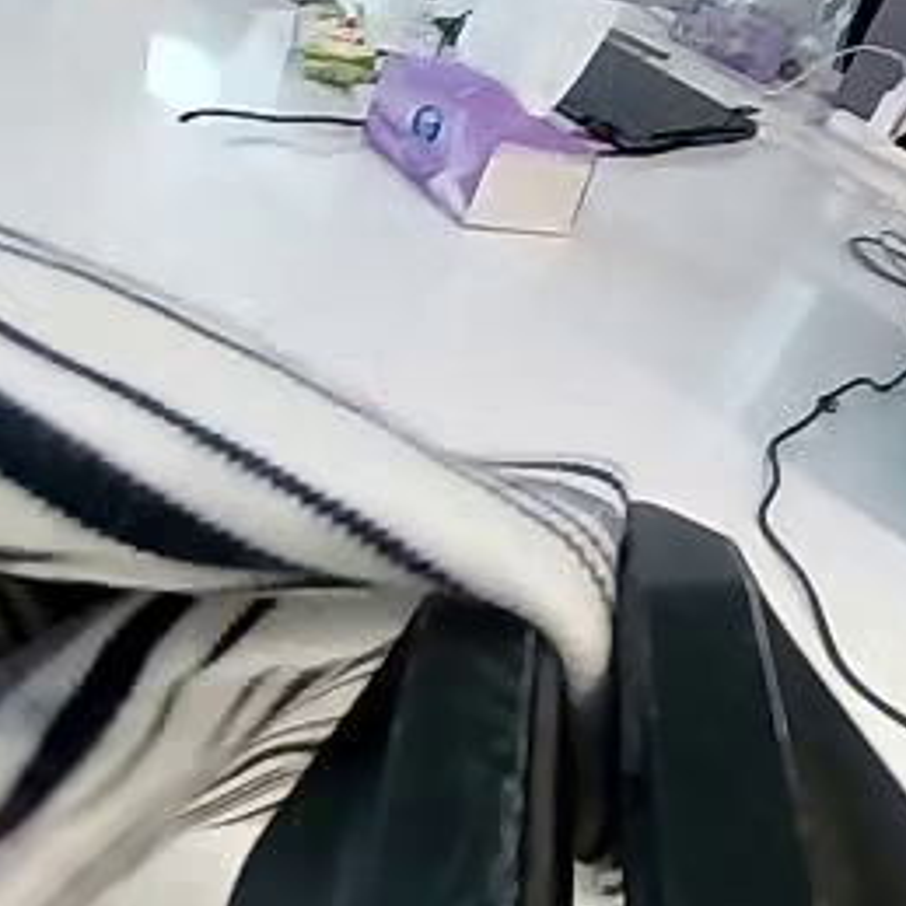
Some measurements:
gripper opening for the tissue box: 7.5 centimetres
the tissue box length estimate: 14.1 centimetres
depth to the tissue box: 60.8 centimetres
